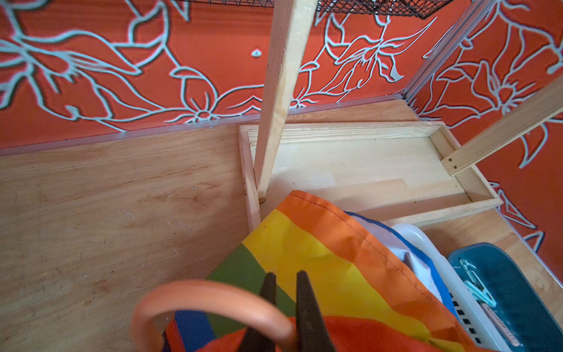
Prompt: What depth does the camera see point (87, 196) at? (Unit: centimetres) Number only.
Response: 32

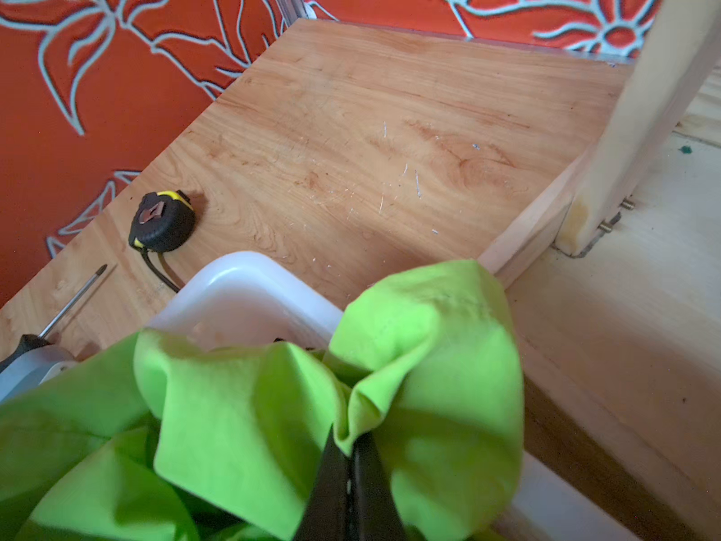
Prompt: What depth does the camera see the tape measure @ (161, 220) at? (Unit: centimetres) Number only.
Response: 34

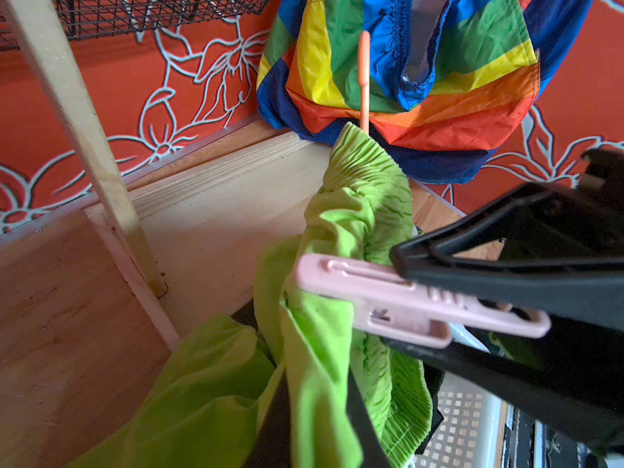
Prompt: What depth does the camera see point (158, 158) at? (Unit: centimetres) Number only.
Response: 51

